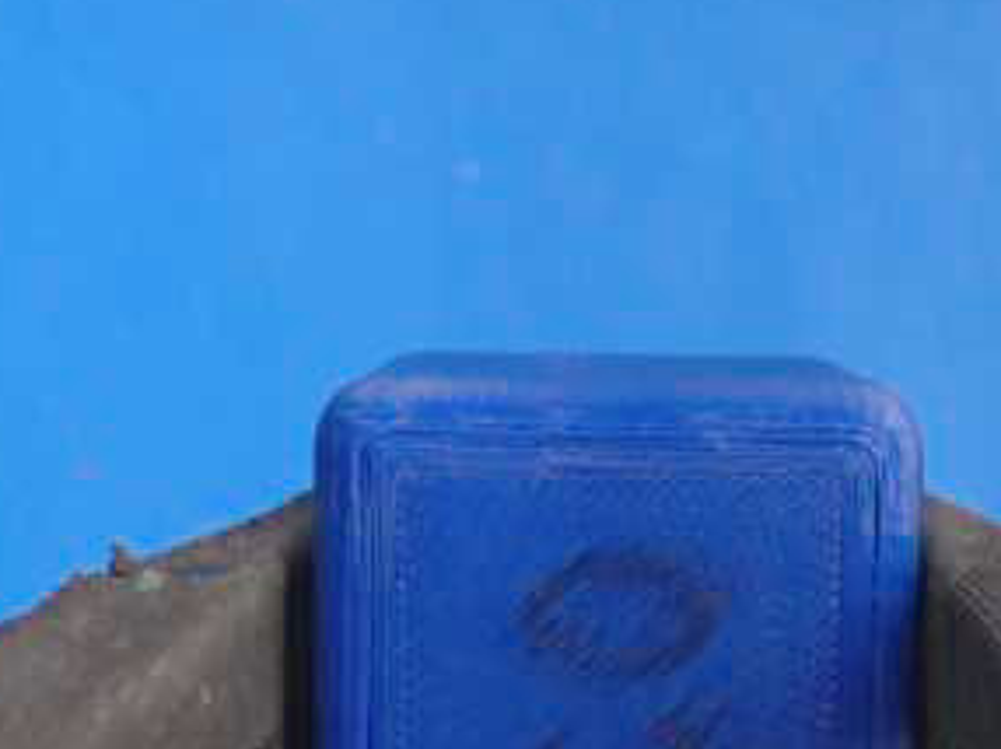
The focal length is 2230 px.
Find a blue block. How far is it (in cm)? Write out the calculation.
Pixel: (621, 677)
Edge pixels: (313, 677), (911, 677)
Apparent size = 911 − 313 = 598 px
True size ≈ 3.8 cm
Distance from the camera = focal length × true size / apparent size = 2230 × 3.8 / 598 = 14.2 cm
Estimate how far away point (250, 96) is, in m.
0.342
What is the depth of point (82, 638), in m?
0.126
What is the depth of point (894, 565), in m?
0.139
